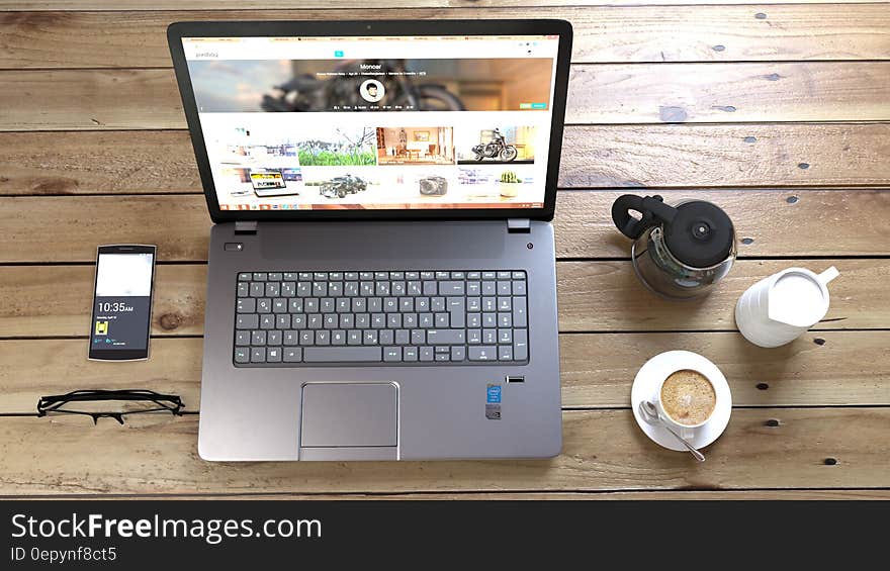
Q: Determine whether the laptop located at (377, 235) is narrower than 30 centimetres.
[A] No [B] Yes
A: A
